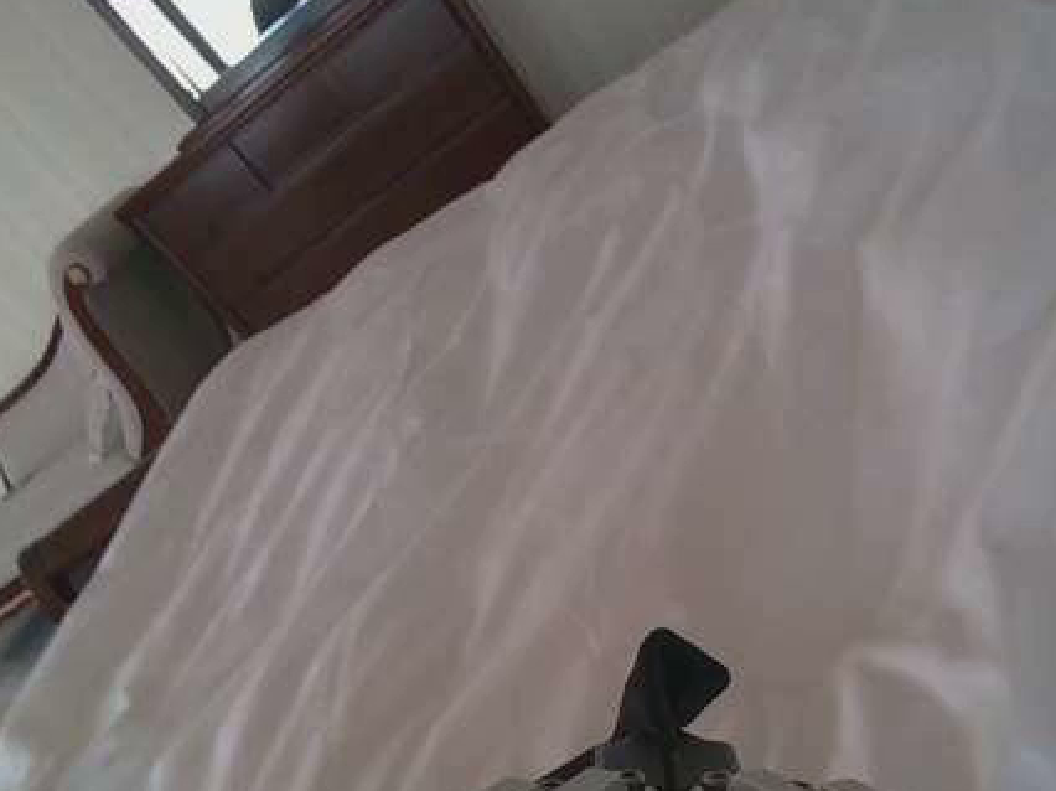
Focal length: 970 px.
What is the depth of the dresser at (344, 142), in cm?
279.2
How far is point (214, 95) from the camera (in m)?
2.973
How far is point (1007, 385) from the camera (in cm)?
45.3
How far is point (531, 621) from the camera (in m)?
0.539
